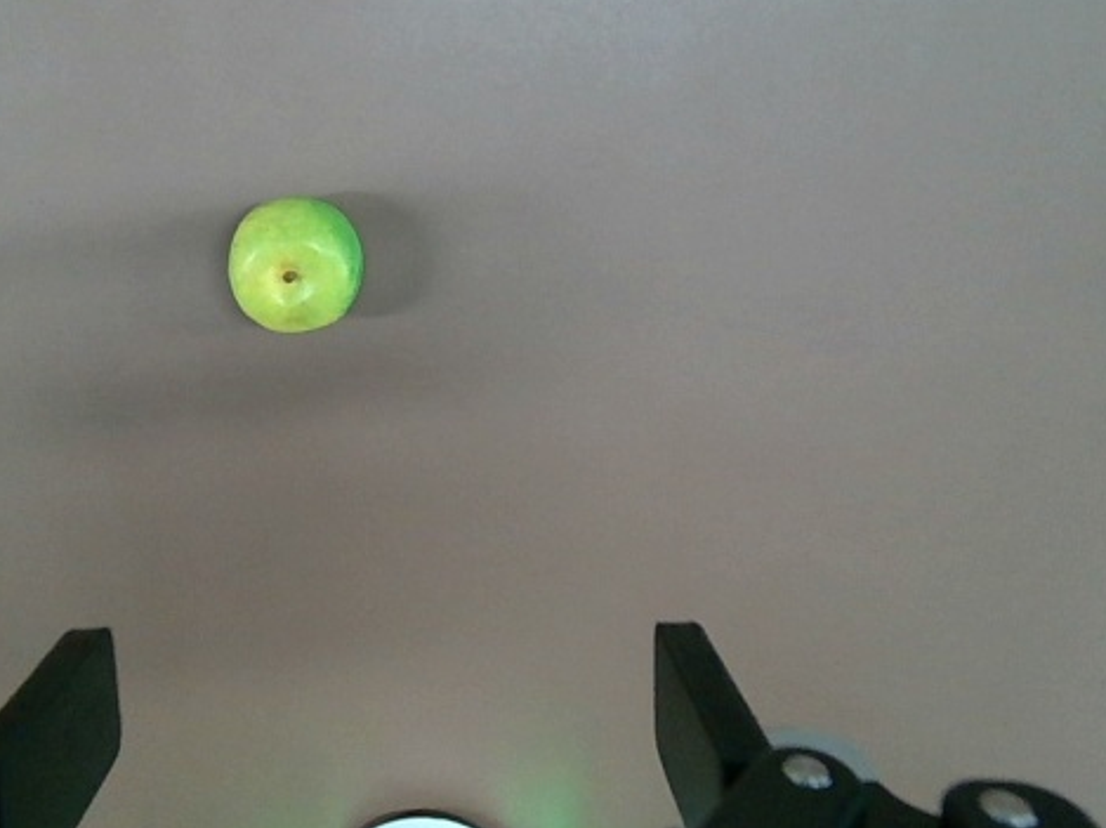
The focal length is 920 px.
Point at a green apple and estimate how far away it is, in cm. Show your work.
Pixel: (295, 248)
Endpoints: (229, 265), (361, 265)
Size in pixels = 361 - 229 = 132 px
True size ≈ 7.7 cm
Distance = focal length · true size / size in pixels = 920 · 7.7 / 132 = 53.7 cm
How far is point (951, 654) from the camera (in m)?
0.669
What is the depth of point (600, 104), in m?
0.568
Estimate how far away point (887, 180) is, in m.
0.578
